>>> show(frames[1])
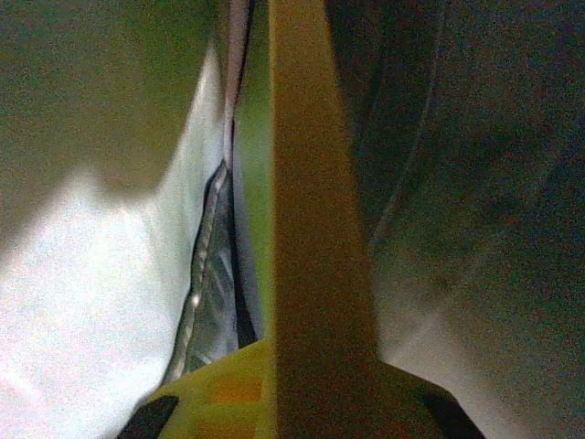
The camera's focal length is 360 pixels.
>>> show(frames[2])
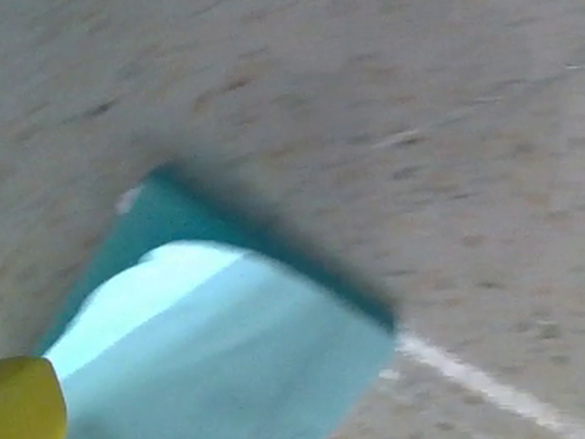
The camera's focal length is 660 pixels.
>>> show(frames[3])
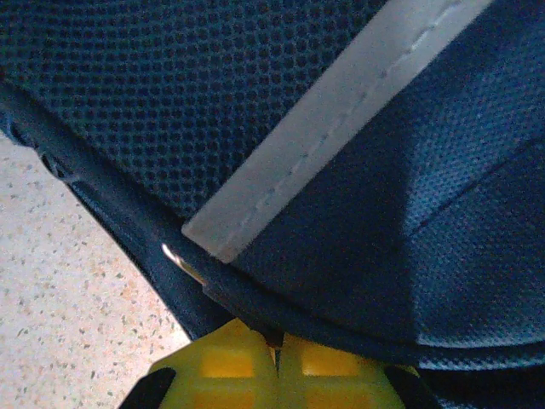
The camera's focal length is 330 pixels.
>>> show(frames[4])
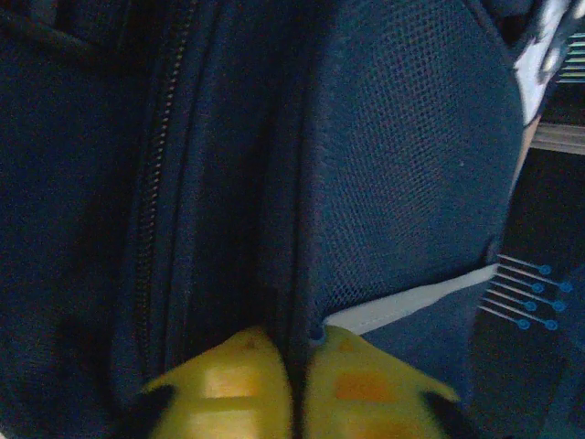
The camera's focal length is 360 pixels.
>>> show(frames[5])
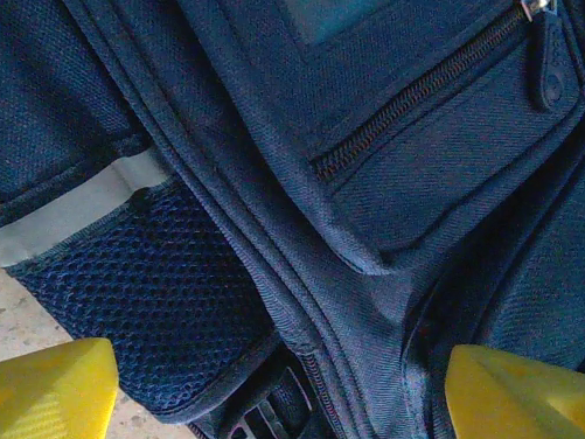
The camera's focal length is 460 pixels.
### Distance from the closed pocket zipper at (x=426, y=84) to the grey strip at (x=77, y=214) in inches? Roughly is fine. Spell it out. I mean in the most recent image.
four inches

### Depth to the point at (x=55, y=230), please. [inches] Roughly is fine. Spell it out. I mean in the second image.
seven inches

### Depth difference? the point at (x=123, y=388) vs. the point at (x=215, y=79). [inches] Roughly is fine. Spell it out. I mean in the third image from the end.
four inches

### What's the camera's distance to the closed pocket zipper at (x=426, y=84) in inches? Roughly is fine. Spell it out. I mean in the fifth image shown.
five inches

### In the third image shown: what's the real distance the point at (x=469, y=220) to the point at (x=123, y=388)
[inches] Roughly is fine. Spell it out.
seven inches

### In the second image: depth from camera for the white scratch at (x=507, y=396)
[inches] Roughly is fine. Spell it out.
seven inches

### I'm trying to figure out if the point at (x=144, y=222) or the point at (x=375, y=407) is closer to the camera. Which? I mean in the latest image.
the point at (x=144, y=222)

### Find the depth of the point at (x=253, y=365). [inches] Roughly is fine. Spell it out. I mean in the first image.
three inches

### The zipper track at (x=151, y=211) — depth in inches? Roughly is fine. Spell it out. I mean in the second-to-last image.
four inches

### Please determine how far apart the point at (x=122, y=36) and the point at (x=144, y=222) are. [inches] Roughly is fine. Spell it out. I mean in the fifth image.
two inches

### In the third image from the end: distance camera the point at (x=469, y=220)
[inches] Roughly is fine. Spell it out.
three inches

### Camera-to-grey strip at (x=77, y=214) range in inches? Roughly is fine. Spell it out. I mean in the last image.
four inches

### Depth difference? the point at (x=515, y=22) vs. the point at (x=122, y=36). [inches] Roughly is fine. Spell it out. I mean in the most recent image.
two inches

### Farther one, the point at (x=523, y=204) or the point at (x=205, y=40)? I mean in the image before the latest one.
the point at (x=523, y=204)

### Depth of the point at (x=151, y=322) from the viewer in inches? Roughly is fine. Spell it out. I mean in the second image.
seven inches

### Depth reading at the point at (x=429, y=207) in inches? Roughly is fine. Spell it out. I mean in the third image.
three inches

